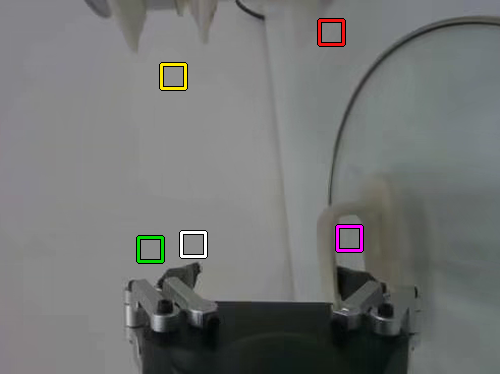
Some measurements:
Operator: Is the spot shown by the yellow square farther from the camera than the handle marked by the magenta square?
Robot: Yes
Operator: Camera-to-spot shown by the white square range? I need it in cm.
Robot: 54.0
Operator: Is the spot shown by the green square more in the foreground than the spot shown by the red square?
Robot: No
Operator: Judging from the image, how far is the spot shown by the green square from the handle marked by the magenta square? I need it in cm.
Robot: 32.6
